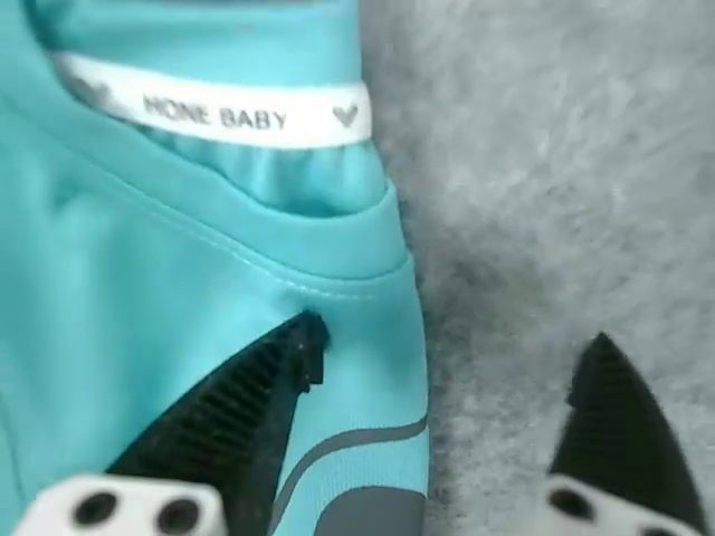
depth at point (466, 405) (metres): 0.146
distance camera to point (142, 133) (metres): 0.113
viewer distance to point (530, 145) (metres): 0.113
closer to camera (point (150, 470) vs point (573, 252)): point (150, 470)
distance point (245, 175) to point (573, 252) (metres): 0.080
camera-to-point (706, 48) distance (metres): 0.102
